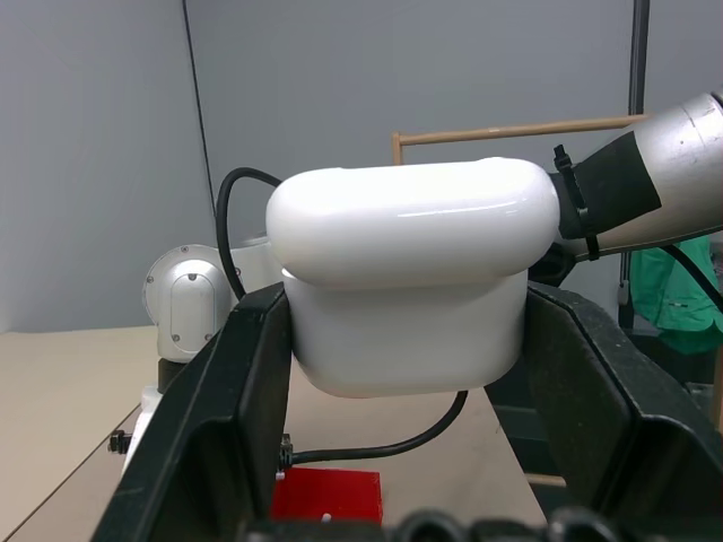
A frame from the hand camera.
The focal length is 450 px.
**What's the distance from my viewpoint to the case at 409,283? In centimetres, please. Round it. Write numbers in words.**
eight centimetres

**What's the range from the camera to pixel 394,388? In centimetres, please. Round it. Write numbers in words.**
nine centimetres

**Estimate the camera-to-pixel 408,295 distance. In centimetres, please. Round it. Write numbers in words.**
nine centimetres

